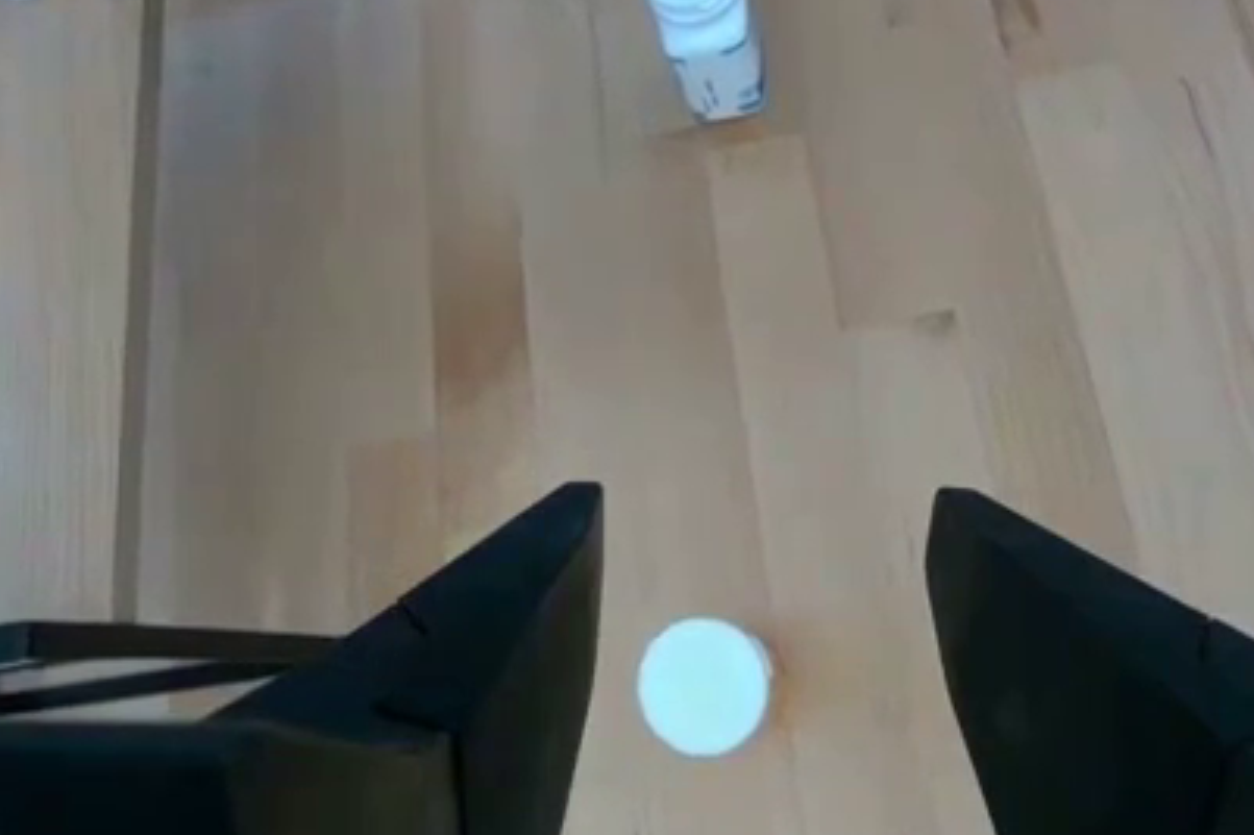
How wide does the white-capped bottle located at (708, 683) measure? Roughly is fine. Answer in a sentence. I'd say 47 millimetres.
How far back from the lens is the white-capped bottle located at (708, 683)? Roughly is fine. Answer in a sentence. It's 343 millimetres away.
